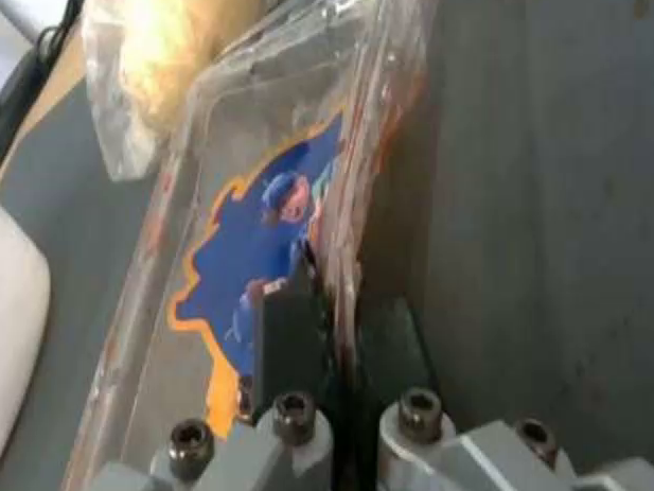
depth to the spot at pixel (41, 73) ... 69.0 centimetres.
distance camera to the spot at pixel (343, 251) ... 12.6 centimetres.
measured depth of the spot at pixel (418, 489) ... 8.9 centimetres.
